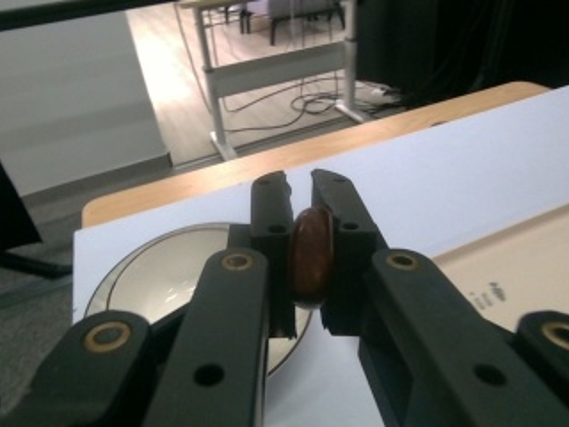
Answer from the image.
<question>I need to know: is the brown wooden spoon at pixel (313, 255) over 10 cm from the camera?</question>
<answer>Nope</answer>
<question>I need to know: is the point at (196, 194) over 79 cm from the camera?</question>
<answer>Nope</answer>
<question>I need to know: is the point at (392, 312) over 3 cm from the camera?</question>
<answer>Yep</answer>
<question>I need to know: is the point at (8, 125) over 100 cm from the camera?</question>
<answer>Yep</answer>
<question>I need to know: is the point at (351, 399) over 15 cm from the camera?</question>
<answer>Yep</answer>
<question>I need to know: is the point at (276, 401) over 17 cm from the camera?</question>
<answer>Yep</answer>
